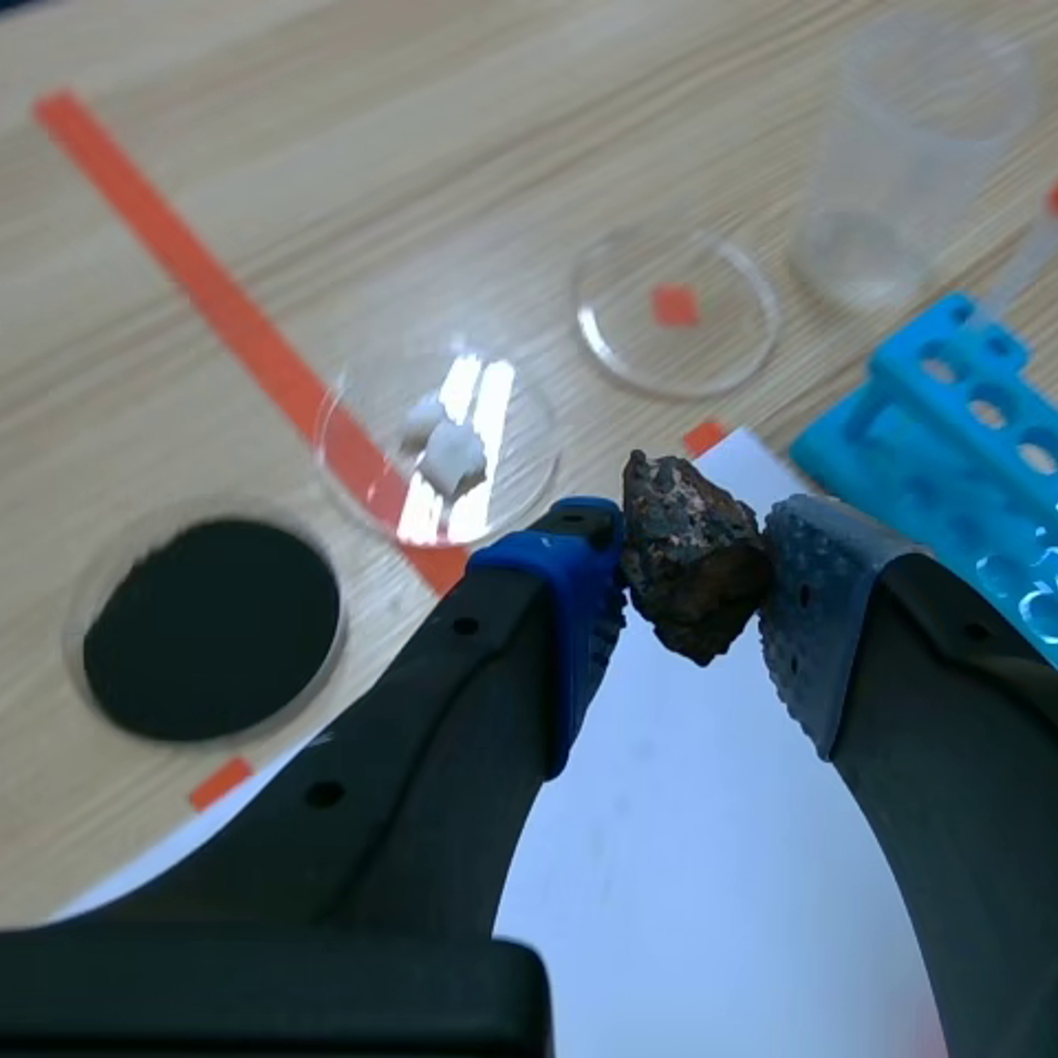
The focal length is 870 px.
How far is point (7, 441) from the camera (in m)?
0.318
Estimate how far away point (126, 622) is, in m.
0.291
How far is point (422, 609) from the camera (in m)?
0.306
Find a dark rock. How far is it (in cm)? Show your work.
Position in the image: (697, 574)
Edge pixels: (625, 514), (753, 611)
Size in the image = √((753 − 625)² + (611 − 514)²) = 161 px
True size ≈ 2.6 cm
Distance = focal length × true size / size in the image = 870 × 2.6 / 161 = 14.0 cm
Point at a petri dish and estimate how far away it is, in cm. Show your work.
Position in the image: (673, 307)
Edge pixels: (576, 311), (779, 311)
Size in the image = 779 − 576 = 203 px
True size ≈ 9.1 cm
Distance = focal length × true size / size in the image = 870 × 9.1 / 203 = 39.0 cm
